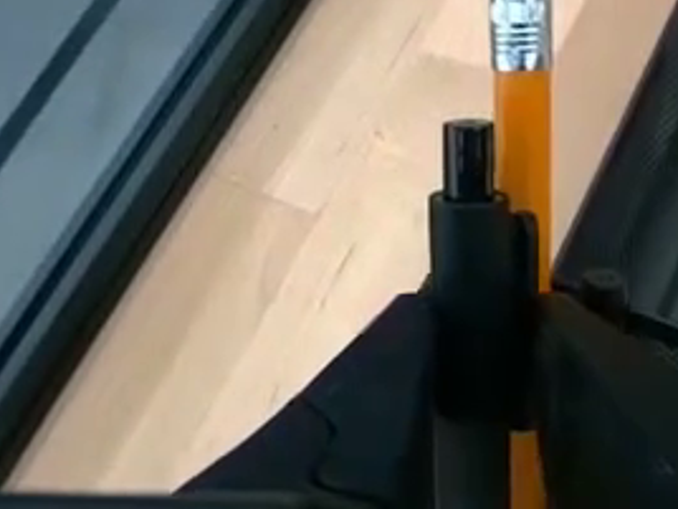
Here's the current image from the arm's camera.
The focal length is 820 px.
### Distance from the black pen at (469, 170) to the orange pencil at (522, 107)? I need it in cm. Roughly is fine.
Close to 1 cm.

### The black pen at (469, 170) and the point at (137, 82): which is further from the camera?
the point at (137, 82)

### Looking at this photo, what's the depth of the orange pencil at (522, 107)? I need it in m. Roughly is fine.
Close to 0.10 m.

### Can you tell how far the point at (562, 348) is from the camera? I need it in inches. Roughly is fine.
I'd estimate 3 in.

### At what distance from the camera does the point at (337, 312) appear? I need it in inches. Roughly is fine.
It's roughly 10 in from the lens.

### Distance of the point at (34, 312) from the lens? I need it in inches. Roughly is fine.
Approximately 11 in.

